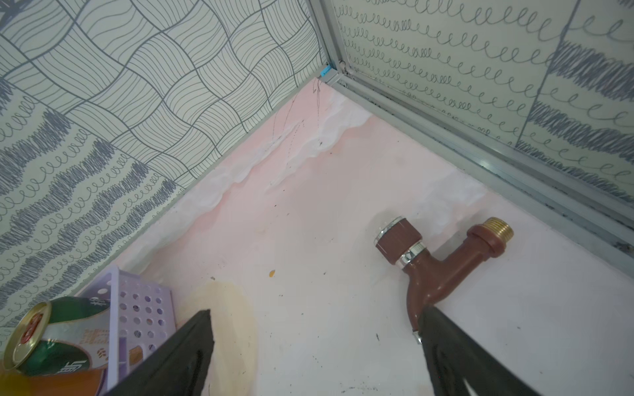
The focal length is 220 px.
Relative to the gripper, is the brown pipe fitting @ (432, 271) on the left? no
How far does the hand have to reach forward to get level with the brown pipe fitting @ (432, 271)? 2.9 in
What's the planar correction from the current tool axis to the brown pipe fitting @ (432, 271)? 3.8 in to the right, 1.8 in down
